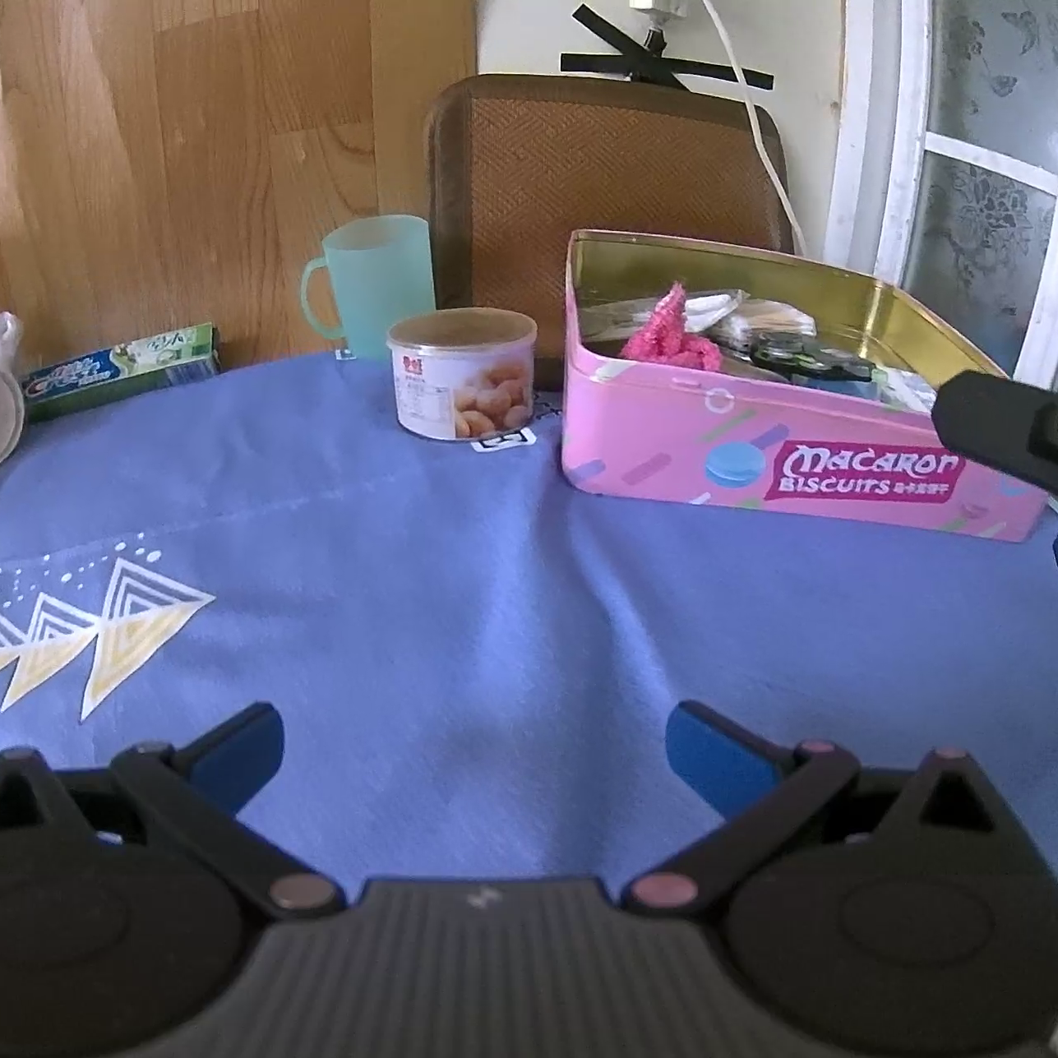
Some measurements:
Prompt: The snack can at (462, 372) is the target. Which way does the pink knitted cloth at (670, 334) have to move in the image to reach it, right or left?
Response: left

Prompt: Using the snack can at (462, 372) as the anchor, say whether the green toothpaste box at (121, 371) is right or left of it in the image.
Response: left

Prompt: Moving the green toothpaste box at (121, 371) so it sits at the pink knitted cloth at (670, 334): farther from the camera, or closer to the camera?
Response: closer

